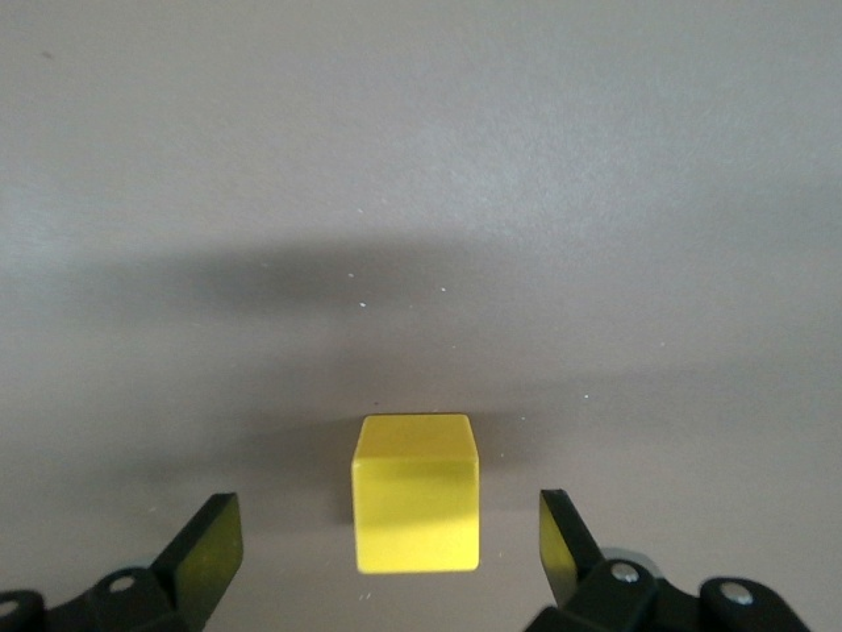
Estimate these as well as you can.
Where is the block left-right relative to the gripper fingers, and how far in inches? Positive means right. 0.3
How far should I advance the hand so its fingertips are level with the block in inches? 1.5
